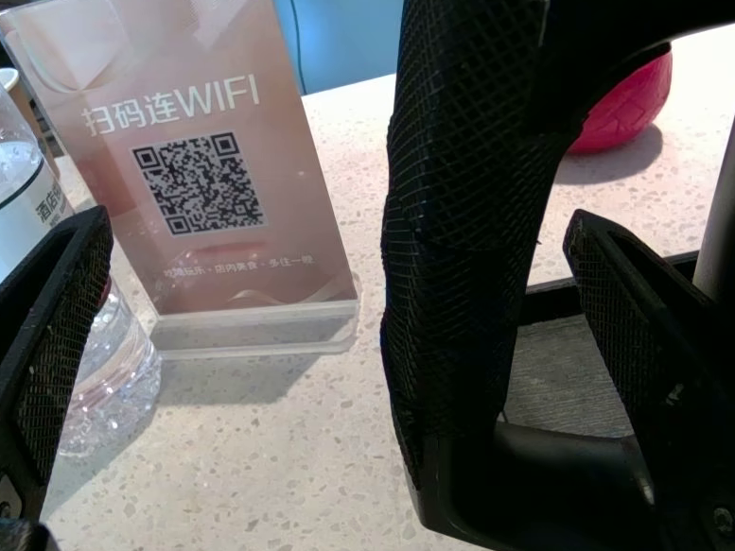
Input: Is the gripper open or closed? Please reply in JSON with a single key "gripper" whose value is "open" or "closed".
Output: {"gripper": "open"}
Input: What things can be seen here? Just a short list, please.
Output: WIFI sign, clear bottle, pink object, black gripper parts, speckled counter
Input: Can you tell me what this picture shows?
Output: A pink WIFI sign with a QR code stands on a speckled counter beside a clear plastic bottle, with black gripper parts in the foreground.
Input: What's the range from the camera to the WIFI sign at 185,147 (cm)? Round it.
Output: 23
